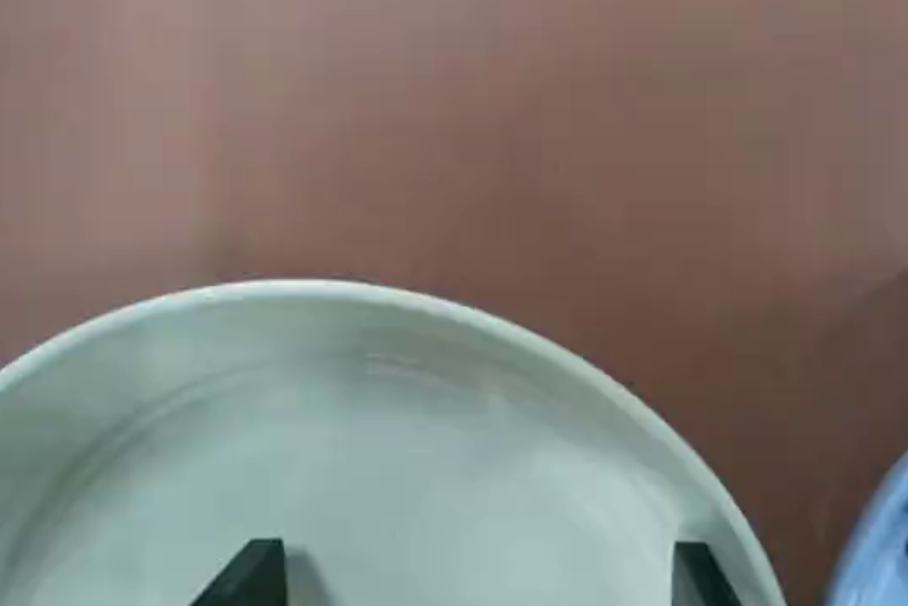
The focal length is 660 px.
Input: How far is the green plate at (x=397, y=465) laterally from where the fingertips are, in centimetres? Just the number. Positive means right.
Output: -1.8
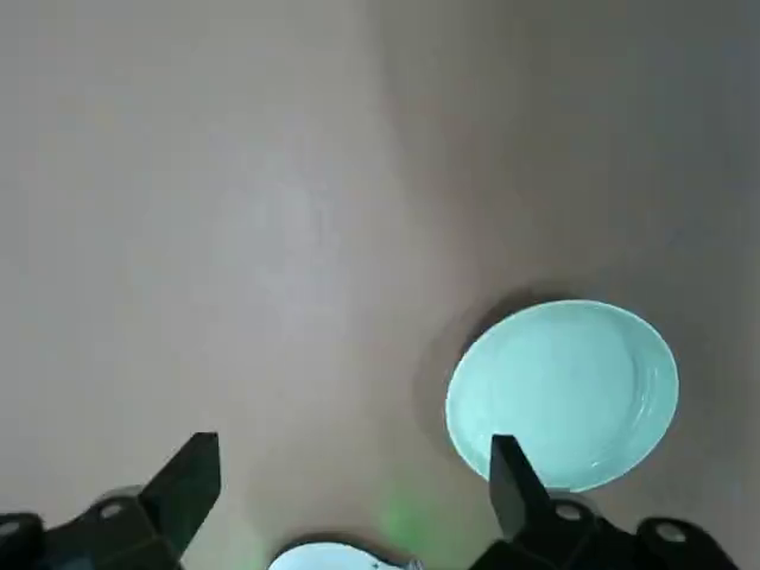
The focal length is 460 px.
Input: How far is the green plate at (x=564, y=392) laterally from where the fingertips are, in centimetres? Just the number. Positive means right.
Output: 16.8
